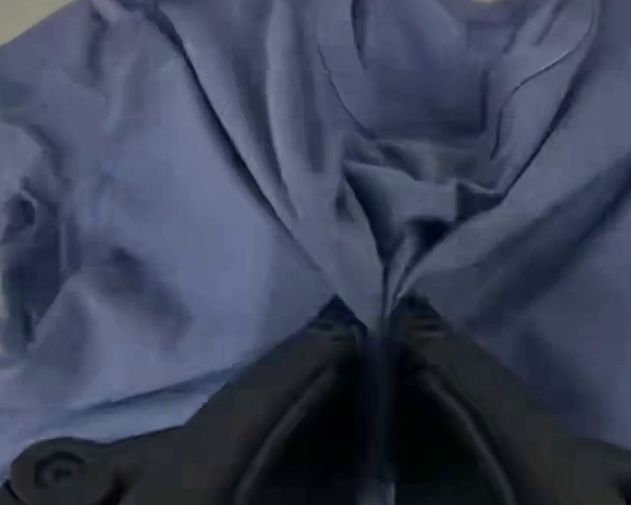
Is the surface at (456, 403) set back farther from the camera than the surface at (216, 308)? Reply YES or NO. NO
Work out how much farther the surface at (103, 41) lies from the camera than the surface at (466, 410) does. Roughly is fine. about 121mm
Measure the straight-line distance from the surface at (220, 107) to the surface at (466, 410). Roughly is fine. about 136mm
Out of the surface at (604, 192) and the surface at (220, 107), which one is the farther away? the surface at (220, 107)
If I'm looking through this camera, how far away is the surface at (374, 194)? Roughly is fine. about 142mm
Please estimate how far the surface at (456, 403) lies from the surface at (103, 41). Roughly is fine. about 224mm
